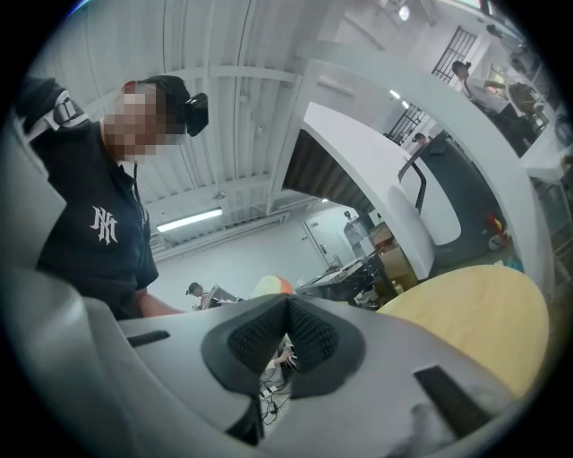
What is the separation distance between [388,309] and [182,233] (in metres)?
3.592

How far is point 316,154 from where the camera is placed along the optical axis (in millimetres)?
2102

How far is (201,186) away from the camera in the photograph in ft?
6.368

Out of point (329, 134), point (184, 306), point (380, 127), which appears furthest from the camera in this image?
point (380, 127)

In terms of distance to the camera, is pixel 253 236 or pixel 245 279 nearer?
pixel 245 279

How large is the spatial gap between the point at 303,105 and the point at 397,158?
1.975 m

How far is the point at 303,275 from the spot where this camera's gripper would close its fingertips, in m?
3.513

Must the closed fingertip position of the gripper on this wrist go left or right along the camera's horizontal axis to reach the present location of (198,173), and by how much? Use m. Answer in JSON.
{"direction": "left", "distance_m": 1.300}

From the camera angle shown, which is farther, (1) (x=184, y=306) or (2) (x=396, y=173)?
(1) (x=184, y=306)

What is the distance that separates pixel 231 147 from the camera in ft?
5.358

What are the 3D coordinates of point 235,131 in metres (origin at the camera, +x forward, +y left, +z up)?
(1.454, 0.651, 1.253)

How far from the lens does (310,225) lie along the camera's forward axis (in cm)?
409.9

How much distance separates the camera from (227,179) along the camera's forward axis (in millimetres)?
2109

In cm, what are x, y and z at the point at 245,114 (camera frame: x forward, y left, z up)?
(132.4, 49.9, 138.8)

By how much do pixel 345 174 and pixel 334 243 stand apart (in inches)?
88.98

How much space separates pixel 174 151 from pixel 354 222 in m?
2.950

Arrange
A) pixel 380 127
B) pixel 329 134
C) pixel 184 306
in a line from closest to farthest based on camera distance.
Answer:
pixel 329 134
pixel 184 306
pixel 380 127

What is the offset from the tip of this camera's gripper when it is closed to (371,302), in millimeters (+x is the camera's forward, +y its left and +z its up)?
(1149, -951, -780)

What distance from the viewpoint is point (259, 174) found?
7.727 ft

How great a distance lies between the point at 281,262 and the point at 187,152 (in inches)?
117.67

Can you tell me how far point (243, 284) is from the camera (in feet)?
9.726

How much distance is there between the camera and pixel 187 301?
247.5 cm

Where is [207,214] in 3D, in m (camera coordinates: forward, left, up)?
(2.062, 1.326, 0.238)

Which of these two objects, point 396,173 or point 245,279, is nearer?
point 396,173

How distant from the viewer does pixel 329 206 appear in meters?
4.606

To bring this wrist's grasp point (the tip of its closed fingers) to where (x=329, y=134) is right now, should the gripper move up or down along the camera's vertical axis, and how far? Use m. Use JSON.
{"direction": "up", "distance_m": 1.192}

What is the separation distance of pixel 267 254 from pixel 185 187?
2366 mm
